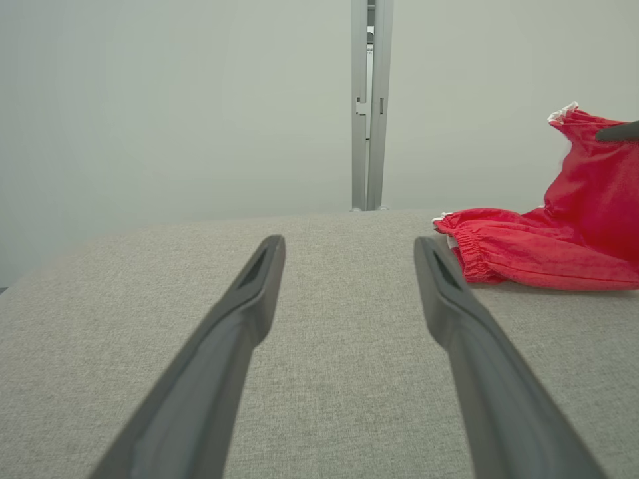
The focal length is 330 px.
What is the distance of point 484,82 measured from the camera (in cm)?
69.1

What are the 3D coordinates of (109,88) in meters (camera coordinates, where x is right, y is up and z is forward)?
(-0.436, 0.316, 0.674)

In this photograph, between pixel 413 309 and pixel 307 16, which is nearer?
pixel 413 309

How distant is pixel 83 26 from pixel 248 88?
1.078ft

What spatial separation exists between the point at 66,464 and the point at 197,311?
139 millimetres

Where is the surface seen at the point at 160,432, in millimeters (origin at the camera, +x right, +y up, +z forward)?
(-26, -31, 54)

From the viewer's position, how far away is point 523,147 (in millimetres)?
769

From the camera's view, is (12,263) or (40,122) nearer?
(40,122)

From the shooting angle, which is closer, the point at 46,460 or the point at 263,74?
the point at 46,460

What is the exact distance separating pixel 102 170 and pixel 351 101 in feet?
1.94

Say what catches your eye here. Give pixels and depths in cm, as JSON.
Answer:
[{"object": "garment", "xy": [570, 247], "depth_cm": 29.8}]

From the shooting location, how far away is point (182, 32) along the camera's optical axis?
24.84 inches

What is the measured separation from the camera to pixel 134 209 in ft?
2.66

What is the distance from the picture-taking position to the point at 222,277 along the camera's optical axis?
361 millimetres

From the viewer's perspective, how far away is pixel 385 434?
211mm

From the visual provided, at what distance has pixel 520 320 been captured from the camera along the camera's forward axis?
0.28 m

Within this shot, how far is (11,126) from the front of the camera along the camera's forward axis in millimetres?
702

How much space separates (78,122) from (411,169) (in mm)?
757
